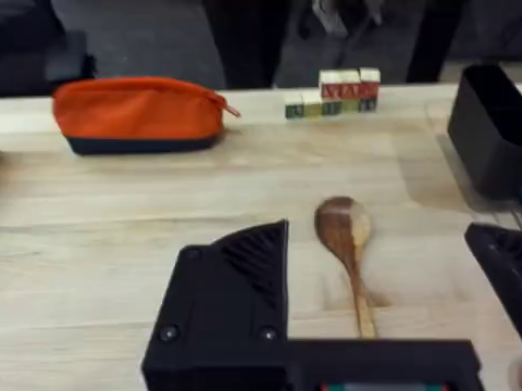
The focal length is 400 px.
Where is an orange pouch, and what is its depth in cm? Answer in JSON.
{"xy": [138, 112], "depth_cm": 54.9}
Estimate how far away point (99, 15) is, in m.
2.639
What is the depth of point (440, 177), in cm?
55.5
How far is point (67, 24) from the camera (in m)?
2.574
